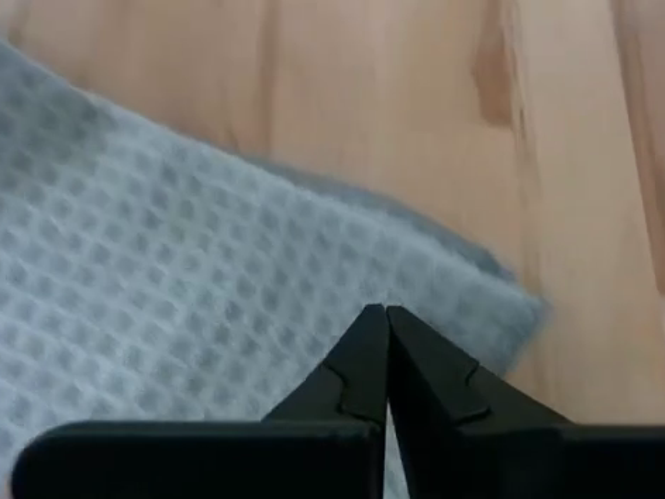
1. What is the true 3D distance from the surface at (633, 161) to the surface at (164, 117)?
The distance is about 16.2 cm.
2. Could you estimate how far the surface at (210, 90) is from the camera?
I'd estimate 15.0 cm.
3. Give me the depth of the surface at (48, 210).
Roughly 13.1 cm from the viewpoint.
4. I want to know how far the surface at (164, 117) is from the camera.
Around 14.4 cm.
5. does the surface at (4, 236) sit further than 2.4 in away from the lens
Yes.
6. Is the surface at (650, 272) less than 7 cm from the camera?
No.
